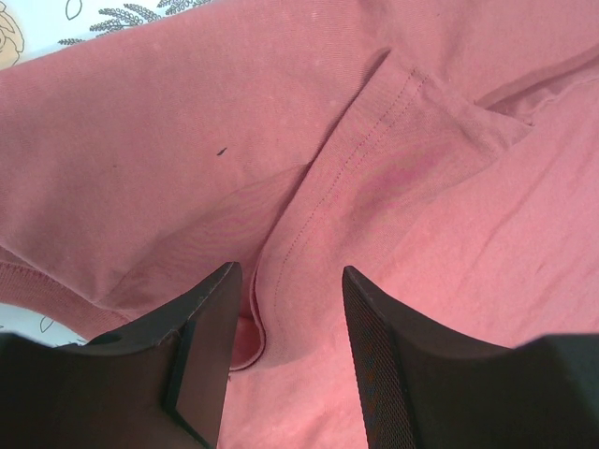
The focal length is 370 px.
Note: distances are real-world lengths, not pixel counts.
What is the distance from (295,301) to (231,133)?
0.090 m

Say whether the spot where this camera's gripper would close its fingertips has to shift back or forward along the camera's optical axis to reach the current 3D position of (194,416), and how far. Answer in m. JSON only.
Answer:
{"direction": "back", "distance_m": 0.066}

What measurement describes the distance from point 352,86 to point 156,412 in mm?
153

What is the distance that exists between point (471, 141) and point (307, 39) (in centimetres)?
9.0

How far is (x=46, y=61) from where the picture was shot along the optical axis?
12.8 cm

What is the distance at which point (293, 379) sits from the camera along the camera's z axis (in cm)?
22.7

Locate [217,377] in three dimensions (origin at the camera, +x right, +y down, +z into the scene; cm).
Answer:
(-2.2, 4.4, 10.8)

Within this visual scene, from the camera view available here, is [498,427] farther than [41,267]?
No

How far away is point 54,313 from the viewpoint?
0.558 feet

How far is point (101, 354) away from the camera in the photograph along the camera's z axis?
0.144ft

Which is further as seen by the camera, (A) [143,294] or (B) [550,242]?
(B) [550,242]

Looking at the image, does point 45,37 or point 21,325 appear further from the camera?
point 21,325

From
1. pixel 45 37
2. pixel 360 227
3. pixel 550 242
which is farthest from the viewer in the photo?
pixel 550 242

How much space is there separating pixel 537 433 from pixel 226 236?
150mm

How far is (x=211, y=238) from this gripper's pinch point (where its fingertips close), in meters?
0.045

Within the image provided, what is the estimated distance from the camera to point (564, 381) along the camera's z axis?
32 mm

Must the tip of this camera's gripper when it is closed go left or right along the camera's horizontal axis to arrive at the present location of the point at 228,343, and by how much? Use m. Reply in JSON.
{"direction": "left", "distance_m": 0.020}

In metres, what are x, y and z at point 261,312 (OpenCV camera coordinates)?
(-0.015, 0.043, 0.184)

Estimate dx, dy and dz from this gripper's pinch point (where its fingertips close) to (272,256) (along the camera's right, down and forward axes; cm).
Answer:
(-0.8, -0.4, 3.2)

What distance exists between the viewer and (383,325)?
0.084 metres

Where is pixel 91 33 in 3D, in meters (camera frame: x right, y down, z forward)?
(-0.078, -0.075, 0.140)

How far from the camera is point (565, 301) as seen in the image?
27.5 centimetres

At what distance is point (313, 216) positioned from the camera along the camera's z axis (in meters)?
0.181

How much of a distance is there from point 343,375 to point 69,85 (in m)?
0.214

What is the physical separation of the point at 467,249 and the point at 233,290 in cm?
16.2

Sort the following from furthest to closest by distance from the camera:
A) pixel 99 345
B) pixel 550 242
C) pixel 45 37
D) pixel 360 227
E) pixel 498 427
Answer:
pixel 550 242, pixel 360 227, pixel 45 37, pixel 99 345, pixel 498 427

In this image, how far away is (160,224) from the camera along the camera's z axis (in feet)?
0.509
